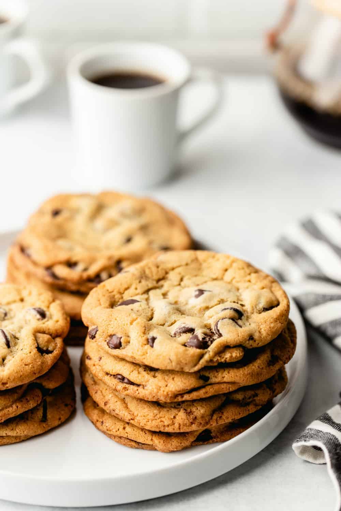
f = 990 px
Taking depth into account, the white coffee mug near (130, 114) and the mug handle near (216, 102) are 0.09 meters apart.
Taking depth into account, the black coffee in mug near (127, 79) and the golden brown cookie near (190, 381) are 0.28 meters apart.
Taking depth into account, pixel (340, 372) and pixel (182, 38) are 0.39 meters apart.
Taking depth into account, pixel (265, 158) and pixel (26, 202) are 0.18 meters apart.
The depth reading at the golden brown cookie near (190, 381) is 0.46 meters.
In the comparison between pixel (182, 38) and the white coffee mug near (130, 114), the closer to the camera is the white coffee mug near (130, 114).
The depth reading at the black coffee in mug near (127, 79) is 0.68 meters.
